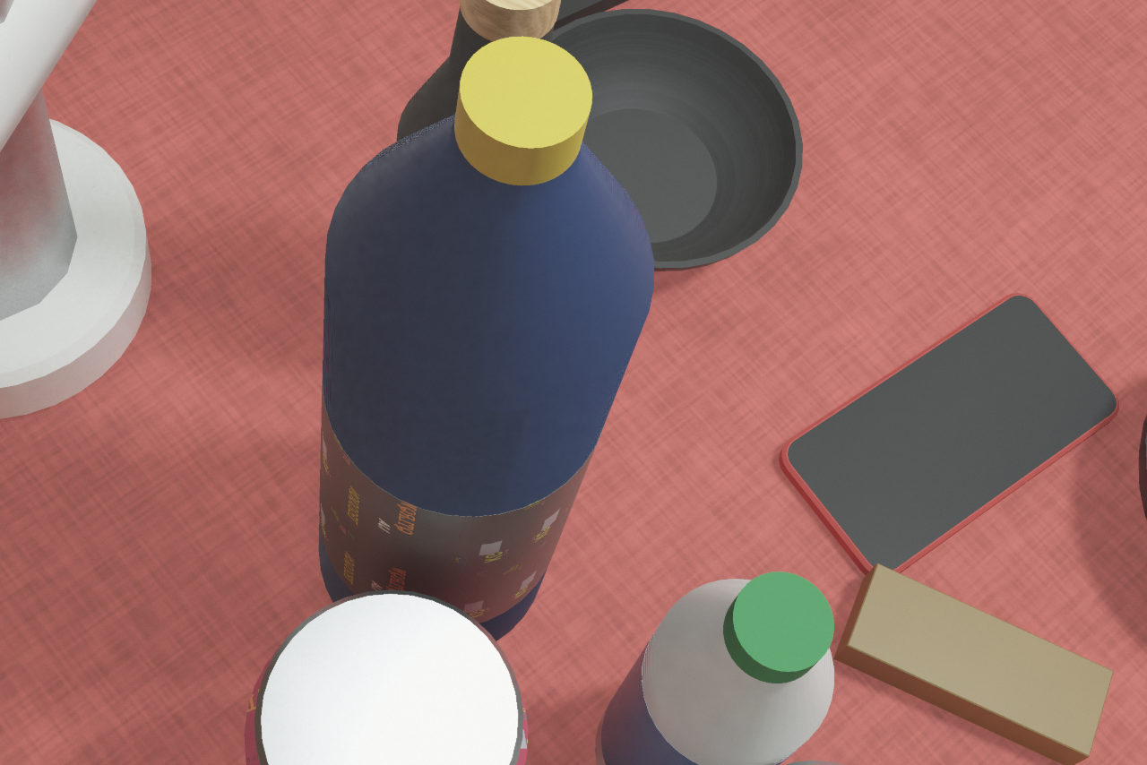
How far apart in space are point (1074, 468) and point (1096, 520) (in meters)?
0.02

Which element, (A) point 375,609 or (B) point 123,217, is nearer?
(A) point 375,609

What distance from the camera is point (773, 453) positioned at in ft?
2.30

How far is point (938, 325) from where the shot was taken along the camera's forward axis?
739 millimetres

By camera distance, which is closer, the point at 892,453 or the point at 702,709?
the point at 702,709

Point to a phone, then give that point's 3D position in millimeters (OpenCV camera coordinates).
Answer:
[948, 434], at (155, 22, 708)

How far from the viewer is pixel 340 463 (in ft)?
1.71

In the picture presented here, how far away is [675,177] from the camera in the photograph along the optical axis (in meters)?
0.75

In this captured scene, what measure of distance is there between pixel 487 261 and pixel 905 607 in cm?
31.4

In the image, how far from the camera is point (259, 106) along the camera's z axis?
29.01 inches

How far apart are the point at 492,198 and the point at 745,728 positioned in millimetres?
203

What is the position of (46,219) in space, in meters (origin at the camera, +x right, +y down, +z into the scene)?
(-0.188, -0.058, 0.611)

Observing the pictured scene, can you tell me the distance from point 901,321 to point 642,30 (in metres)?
0.17

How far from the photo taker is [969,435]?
0.71 meters

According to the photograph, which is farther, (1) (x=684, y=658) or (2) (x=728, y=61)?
(2) (x=728, y=61)

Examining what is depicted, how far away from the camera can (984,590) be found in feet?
2.26

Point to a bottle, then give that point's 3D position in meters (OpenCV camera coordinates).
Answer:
(726, 678), at (0.046, 0.088, 0.510)

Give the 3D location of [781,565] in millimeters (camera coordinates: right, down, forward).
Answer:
(83, 73, 682)

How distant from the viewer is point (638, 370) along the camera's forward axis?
0.71 metres
